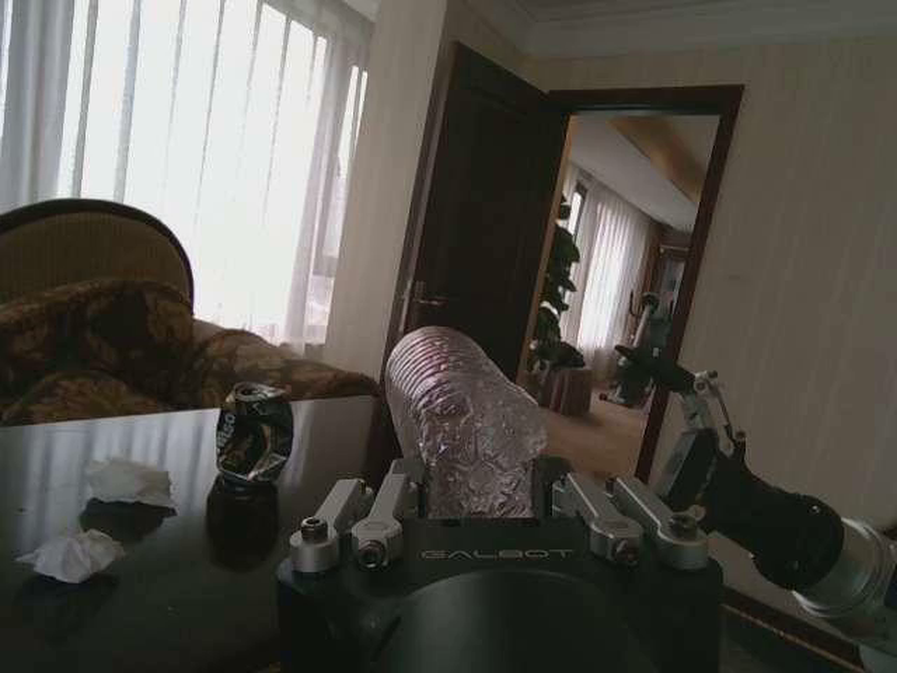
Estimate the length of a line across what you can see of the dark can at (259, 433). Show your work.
Actual span ≈ 7.4 cm
Endpoints: (216, 433), (292, 433)
Span in the image = 292 - 216 = 76 px
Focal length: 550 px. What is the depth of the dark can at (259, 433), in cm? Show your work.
Depth = focal length * actual span / span in the image = 550 * 7.4 / 76 = 53.6 cm
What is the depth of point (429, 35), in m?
2.292
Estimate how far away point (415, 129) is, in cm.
229.7
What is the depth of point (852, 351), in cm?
194.9
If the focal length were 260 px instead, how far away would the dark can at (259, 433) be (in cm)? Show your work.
Depth = focal length * actual span / span in the image = 260 * 7.4 / 76 = 25.3 cm
